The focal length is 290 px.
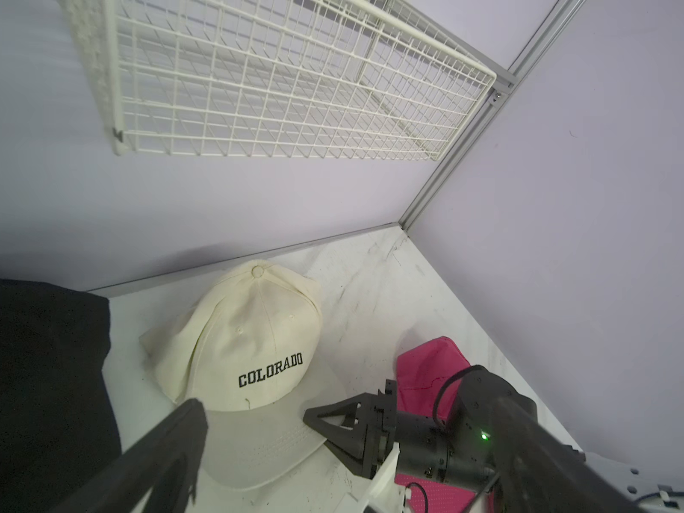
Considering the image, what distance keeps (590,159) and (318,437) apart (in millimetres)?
664

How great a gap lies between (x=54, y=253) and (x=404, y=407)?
1.615 ft

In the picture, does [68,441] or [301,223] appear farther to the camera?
[301,223]

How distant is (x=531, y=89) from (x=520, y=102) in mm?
27

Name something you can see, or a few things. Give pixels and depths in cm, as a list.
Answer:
- cream cap (248, 346): 34.7 cm

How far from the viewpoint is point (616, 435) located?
59.7cm

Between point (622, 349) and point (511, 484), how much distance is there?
2.328 feet

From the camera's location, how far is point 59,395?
241mm

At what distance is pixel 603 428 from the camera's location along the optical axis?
61.0 cm

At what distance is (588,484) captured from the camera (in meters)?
0.061

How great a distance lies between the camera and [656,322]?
1.697 feet

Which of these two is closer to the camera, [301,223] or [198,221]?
[198,221]

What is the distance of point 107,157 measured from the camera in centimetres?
29.1

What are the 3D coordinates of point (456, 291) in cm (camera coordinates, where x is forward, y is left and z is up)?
(79.3, -32.1, -9.1)

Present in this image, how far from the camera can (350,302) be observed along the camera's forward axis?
557mm

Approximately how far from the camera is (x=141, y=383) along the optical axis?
0.342 metres

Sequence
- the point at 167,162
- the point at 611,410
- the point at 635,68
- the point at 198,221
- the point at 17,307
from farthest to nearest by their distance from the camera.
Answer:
1. the point at 611,410
2. the point at 635,68
3. the point at 198,221
4. the point at 167,162
5. the point at 17,307

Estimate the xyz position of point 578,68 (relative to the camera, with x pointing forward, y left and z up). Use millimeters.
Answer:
(522, -447, 333)
